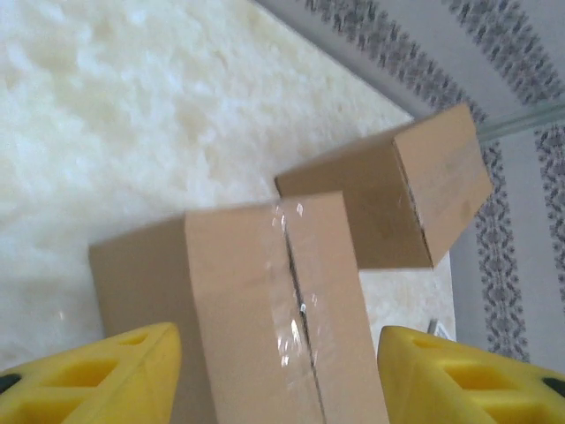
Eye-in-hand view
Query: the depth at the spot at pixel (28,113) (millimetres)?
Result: Approx. 276 millimetres.
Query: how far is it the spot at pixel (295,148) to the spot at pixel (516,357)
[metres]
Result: Approx. 0.608 metres.
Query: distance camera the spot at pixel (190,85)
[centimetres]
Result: Approx. 38.1 centimetres.
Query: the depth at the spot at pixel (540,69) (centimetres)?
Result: Approx. 60.4 centimetres.
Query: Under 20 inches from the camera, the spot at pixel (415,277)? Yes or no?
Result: No.
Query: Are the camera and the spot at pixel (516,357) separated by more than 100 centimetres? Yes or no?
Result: No.
